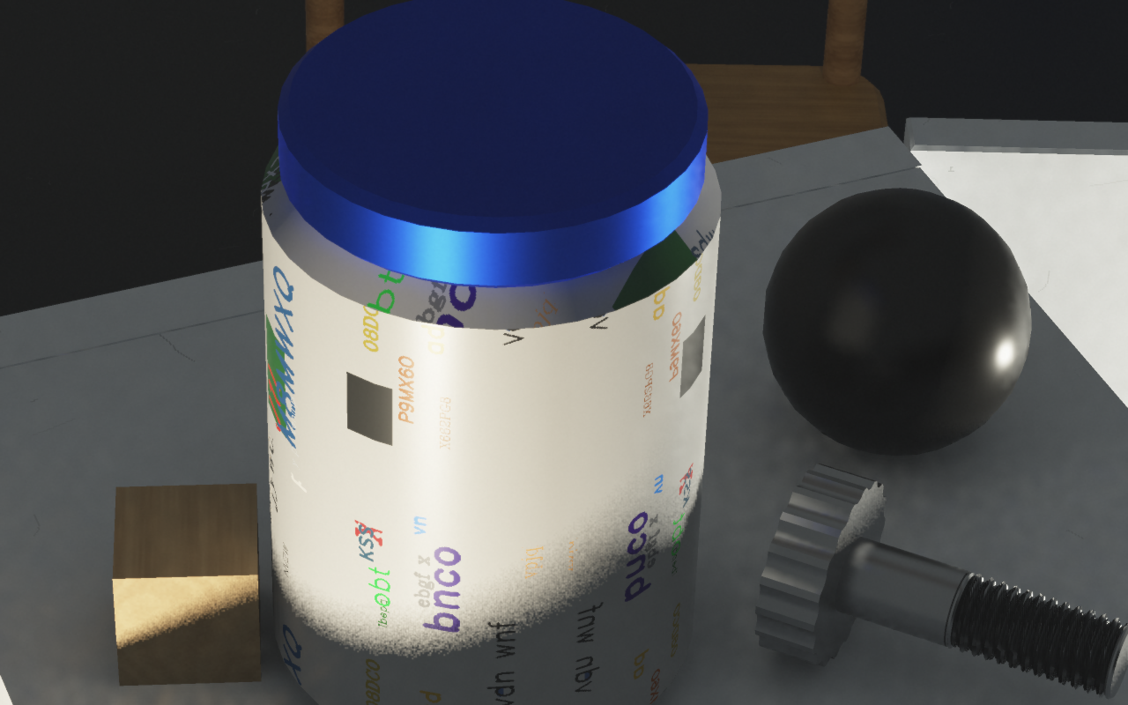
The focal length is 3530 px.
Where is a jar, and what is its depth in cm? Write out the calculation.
Position in the image: (487, 357)
Edges: (265, 352), (710, 352)
Apparent size = 710 − 265 = 445 px
True size ≈ 8.2 cm
Depth = focal length × true size / apparent size = 3530 × 8.2 / 445 = 65.0 cm
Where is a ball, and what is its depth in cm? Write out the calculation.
Position in the image: (897, 322)
Edges: (802, 227), (990, 415)
Apparent size = √((990 − 802)² + (415 − 227)²) = 266 px
True size ≈ 5.6 cm
Depth = focal length × true size / apparent size = 3530 × 5.6 / 266 = 74.3 cm
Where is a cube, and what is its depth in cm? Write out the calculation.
Position in the image: (187, 584)
Edges: (183, 486), (189, 683)
Apparent size = √((189 − 183)² + (683 − 486)²) = 197 px
True size ≈ 3.9 cm
Depth = focal length × true size / apparent size = 3530 × 3.9 / 197 = 69.9 cm
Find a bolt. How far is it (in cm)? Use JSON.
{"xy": [912, 594], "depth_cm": 68.5}
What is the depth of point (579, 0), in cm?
355.2
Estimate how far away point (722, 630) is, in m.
0.711
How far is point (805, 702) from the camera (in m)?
0.695
